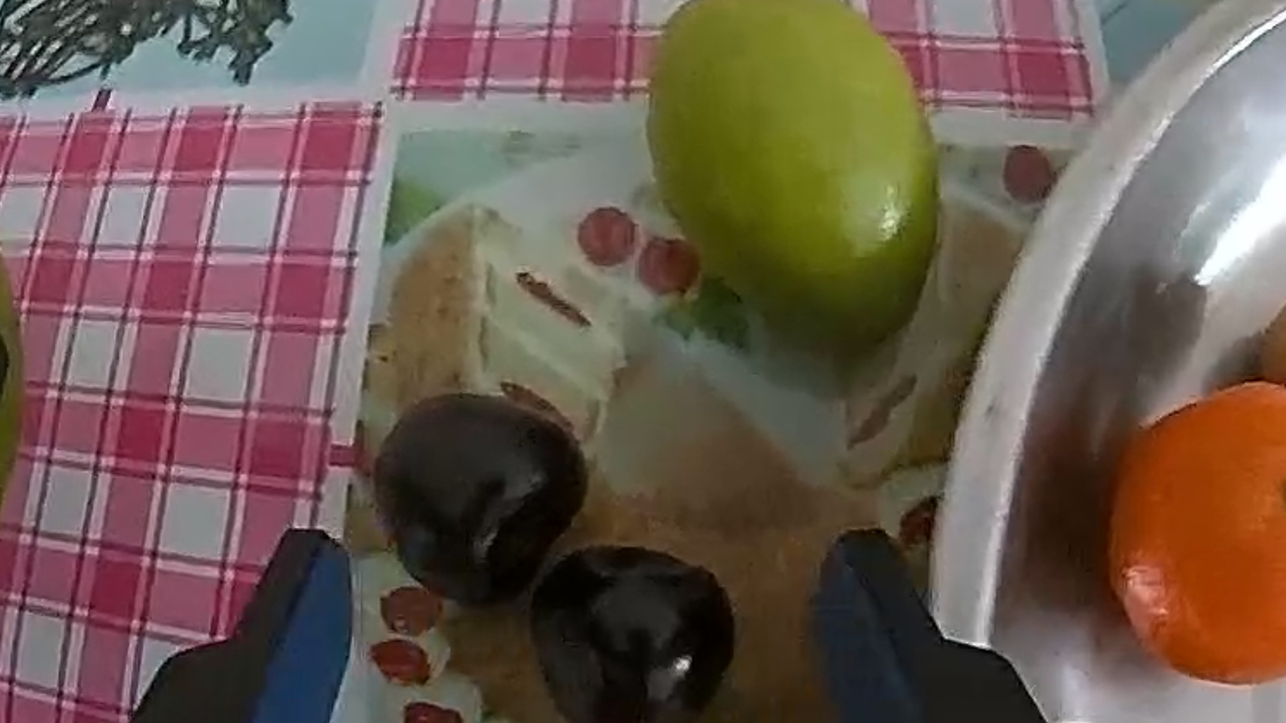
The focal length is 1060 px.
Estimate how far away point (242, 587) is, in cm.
15.5
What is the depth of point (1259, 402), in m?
0.115
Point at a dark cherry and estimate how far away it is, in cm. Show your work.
Location: (480, 487)
Opposite edges: (412, 575), (528, 407)
Apparent size = √((528 - 412)² + (575 - 407)²) = 204 px
Actual size ≈ 2.7 cm
Depth = focal length · actual size / apparent size = 1060 · 2.7 / 204 = 14.0 cm
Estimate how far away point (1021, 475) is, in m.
0.116
